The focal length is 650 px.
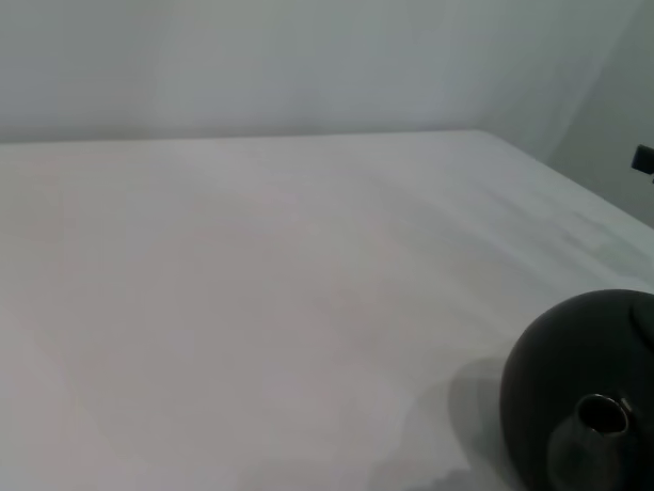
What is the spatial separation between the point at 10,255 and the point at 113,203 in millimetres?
78

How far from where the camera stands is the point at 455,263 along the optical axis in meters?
0.456

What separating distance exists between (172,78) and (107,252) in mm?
161

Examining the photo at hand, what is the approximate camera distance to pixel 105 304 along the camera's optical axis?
0.300 metres

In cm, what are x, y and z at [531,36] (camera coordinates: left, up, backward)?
(-22.3, 22.7, -71.6)

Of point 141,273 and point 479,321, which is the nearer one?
point 141,273

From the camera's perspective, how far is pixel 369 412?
0.300m

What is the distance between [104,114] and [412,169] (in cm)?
27.1

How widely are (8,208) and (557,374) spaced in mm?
275

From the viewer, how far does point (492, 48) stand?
2.235 ft

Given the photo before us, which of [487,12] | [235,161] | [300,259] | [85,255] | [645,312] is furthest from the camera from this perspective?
[487,12]

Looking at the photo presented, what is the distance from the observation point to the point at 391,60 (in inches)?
23.06

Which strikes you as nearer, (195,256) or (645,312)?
(645,312)

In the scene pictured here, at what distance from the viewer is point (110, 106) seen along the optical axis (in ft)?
1.394

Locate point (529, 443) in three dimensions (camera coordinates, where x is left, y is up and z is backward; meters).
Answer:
(-0.079, -0.078, -0.257)

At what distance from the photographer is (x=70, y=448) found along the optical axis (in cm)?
23.3

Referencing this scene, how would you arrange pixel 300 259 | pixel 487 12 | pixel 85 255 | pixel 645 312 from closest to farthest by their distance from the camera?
pixel 645 312
pixel 85 255
pixel 300 259
pixel 487 12

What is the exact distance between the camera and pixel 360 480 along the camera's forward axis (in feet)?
0.869

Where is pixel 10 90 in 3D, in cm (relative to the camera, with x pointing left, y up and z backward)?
(18.0, 8.9, -37.3)

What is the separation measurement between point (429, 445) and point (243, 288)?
0.124 meters

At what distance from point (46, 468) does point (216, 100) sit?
31.7 cm

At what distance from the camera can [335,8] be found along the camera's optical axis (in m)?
0.497

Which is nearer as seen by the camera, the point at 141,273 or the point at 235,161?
the point at 141,273
